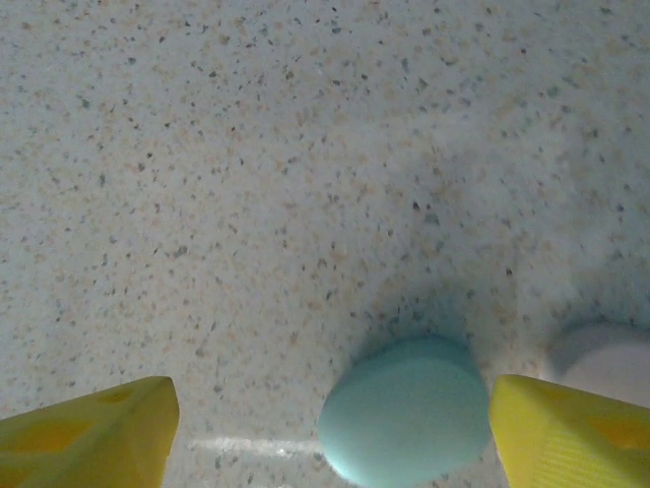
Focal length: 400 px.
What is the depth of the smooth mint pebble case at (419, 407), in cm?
13.5
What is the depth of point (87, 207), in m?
0.173
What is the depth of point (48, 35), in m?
0.165
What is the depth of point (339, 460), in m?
0.135
